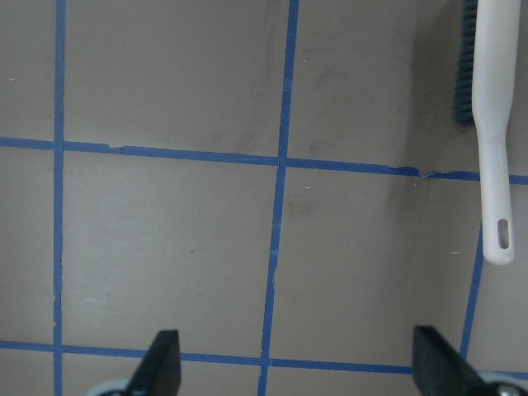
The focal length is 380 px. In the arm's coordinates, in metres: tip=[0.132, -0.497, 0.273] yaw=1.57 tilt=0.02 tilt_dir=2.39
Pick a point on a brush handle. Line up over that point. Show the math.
Brush handle: at (497, 16)
Going straight down, the gripper lands at: (274, 229)
Offset right in the picture ≈ 0.211 m
Offset up in the picture ≈ 0.208 m
Picture right, in the arm's axes = (cos(yaw), sin(yaw)) = (cos(1.57), sin(1.57)) = (0.001, 1.000)
Picture up, in the arm's axes = (-sin(yaw), cos(yaw)) = (-1.000, 0.001)
Move = offset right * picture right + offset up * picture up = 0.211 * (0.001, 1.000) + 0.208 * (-1.000, 0.001) = (-0.208, 0.211) m
New position = tip + move = (0.132, -0.497) + (-0.208, 0.211) = (-0.076, -0.286) m
Distance to move = sqrt((-0.208)^2 + 0.211^2) = 0.296 m
Lined up already (within 0.02 m)? 0.296 >= 0.02, so no
